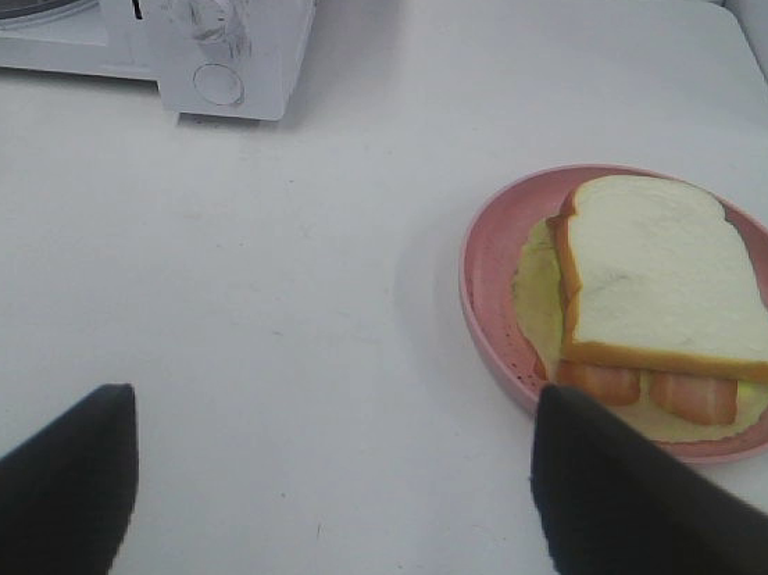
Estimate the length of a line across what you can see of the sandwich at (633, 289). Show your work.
Physical size: about 15.9 cm
Edges: (592, 181), (690, 437)
Size in the image = sqrt((690 - 592)^2 + (437 - 181)^2) = 274 px
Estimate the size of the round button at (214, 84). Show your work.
Physical size: about 3.5 cm
Edges: (195, 84), (242, 84)
Size in the image = 242 - 195 = 47 px
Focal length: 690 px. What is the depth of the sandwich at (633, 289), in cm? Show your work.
Distance = focal length * physical size / size in the image = 690 * 15.9 / 274 = 40.0 cm
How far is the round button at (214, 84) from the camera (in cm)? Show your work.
Distance = focal length * physical size / size in the image = 690 * 3.5 / 47 = 51.4 cm
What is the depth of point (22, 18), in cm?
53.6
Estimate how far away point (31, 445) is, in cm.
9.1
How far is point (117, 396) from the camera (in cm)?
11.2
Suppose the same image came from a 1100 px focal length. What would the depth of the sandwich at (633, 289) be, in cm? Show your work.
Distance = focal length * physical size / size in the image = 1100 * 15.9 / 274 = 63.8 cm
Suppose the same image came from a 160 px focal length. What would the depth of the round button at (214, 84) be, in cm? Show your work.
Distance = focal length * physical size / size in the image = 160 * 3.5 / 47 = 11.9 cm
